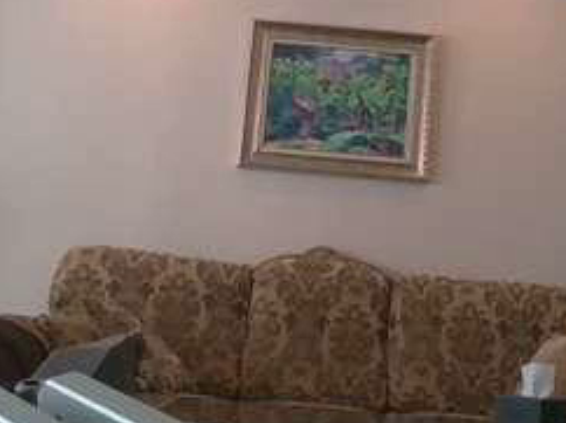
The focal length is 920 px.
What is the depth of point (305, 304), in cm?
342.3
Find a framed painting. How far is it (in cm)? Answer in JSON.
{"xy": [335, 99], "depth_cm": 388.8}
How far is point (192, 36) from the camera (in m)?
3.941
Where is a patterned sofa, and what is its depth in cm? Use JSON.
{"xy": [319, 330], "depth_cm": 338.7}
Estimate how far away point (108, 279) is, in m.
3.419
